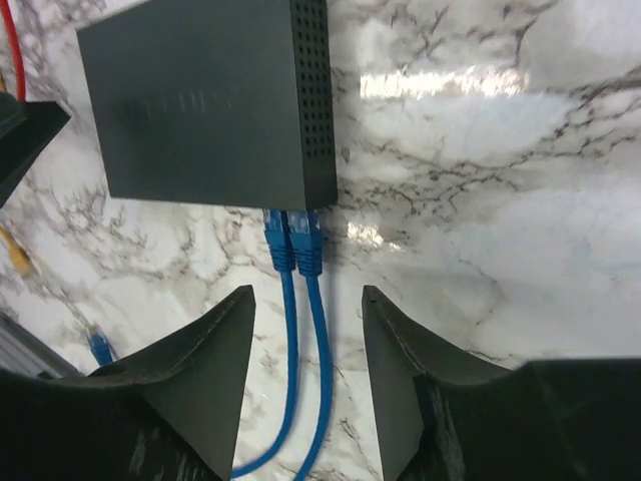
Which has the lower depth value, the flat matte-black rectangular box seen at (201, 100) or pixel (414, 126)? Pixel (414, 126).
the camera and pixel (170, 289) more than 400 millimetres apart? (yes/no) No.
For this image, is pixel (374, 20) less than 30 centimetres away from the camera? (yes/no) Yes.
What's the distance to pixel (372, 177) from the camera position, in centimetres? 17.2 centimetres.
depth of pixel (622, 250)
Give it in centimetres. 12.7 centimetres.
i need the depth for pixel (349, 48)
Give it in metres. 0.162 metres.
